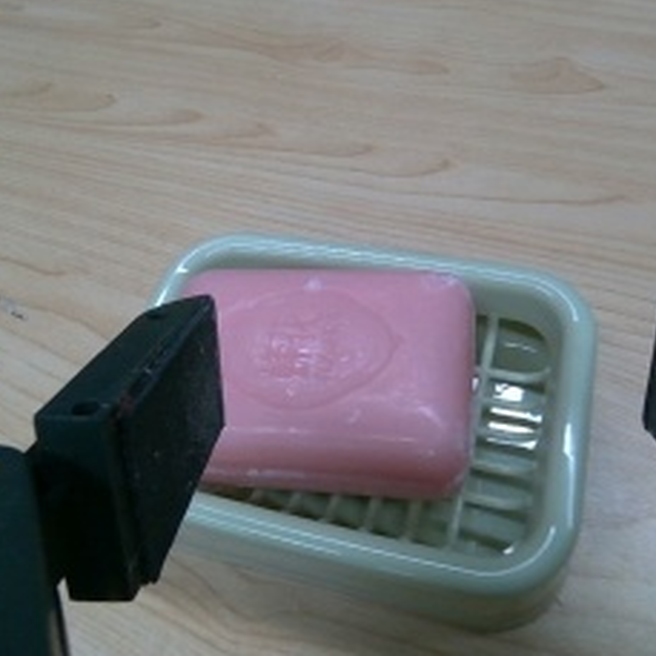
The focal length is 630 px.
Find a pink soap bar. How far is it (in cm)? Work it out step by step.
Position in the image: (348, 342)
Edges: (329, 270), (329, 491)
Size in pixels = 491 − 270 = 221 px
Actual size ≈ 5.4 cm
Depth = focal length × actual size ÷ size in pixels = 630 × 5.4 ÷ 221 = 15.4 cm
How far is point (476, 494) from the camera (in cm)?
14.4
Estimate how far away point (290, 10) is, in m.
0.318
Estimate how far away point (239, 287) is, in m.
0.158
